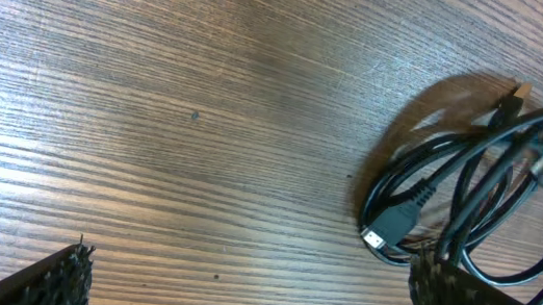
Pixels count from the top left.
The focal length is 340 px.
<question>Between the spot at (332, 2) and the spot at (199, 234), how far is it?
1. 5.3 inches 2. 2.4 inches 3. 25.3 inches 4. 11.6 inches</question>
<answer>1</answer>
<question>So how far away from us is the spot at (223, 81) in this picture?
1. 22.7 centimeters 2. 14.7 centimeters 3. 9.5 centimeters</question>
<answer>2</answer>
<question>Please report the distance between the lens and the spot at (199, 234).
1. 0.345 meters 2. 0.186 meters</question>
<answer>2</answer>
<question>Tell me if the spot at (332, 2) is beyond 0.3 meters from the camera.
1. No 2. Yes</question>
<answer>1</answer>
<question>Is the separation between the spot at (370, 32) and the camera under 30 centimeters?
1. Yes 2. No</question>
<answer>1</answer>
